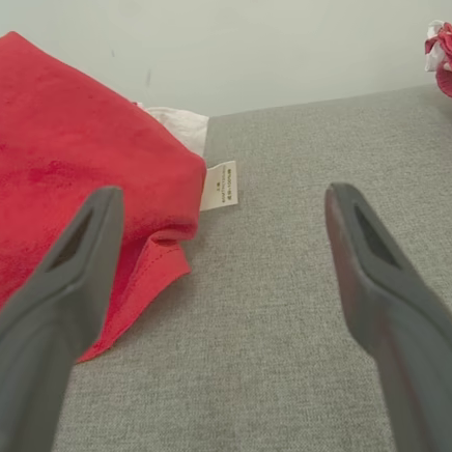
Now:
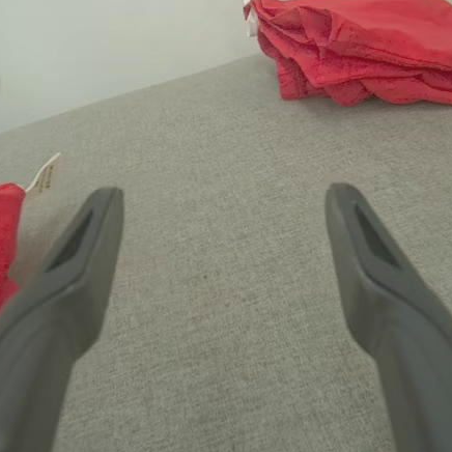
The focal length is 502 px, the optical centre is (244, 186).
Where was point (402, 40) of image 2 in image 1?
out of view
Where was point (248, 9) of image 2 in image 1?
[431, 44]
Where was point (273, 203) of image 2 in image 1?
out of view
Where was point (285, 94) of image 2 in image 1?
out of view
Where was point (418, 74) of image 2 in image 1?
out of view
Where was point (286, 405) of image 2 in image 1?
out of view
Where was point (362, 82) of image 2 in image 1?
out of view
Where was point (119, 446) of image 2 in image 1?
out of view
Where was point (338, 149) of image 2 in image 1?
out of view
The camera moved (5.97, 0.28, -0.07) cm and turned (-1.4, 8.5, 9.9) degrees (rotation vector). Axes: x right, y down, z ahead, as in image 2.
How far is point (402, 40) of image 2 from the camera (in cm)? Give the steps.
Match in image 1: out of view, so can't triangulate
Depth ≈ 28.4 cm
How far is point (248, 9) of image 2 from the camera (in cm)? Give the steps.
Match in image 1: (431, 44)
Lens distortion: small
Without the rotation = (431, 44) rotated by (1.4, -8.5, -9.9) degrees = (325, 14)
Parallax in x = 325 - 248 = 77 px
Pixels from centre = 325 - 244 = 81 px
Depth = (focal length · move right - pixels from centre · move ahead) / parallax = (502 · 5.97 - 81 · (-0.07)) / 77 = (2996.94 - (-5.67)) / 77 = 3002.61 / 77 = 39.0 cm
